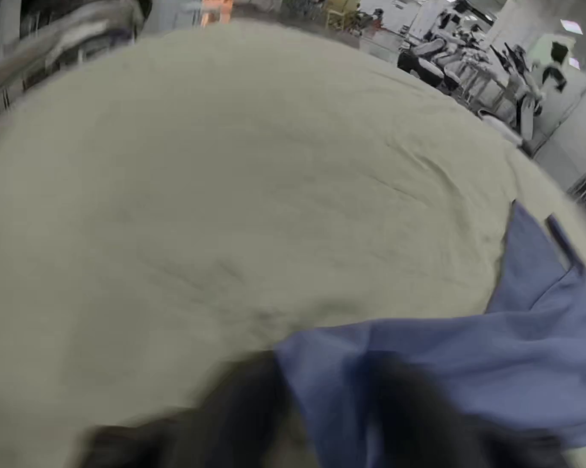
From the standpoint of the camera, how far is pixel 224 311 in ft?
0.356

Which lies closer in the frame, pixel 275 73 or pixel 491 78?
pixel 275 73

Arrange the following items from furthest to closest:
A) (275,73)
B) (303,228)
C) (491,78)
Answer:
(491,78), (275,73), (303,228)

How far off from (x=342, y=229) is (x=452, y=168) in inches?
8.31

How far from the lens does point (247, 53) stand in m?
0.365

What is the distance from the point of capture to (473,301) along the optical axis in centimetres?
13.8

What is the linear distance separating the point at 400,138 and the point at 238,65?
0.849 feet

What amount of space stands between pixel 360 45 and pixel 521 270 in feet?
18.312

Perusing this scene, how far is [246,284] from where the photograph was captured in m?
0.119

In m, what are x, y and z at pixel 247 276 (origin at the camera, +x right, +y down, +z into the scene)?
(-0.023, 0.021, 0.122)

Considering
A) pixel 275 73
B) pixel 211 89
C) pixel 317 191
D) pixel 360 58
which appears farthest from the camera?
pixel 360 58

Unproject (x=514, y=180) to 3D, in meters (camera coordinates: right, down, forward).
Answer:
(0.426, -0.116, 0.332)

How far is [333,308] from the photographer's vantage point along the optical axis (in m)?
0.119

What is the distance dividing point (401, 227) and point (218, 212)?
0.126 m

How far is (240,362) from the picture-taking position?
96 mm

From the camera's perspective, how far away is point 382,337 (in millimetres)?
97

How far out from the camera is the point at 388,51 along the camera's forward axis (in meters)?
4.616

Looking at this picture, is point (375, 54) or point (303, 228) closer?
point (303, 228)

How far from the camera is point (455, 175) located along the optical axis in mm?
244

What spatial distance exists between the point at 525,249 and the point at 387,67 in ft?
2.163

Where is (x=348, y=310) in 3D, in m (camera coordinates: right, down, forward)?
(0.029, 0.040, 0.120)

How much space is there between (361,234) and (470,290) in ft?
0.315

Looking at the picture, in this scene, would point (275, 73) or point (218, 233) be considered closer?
point (218, 233)
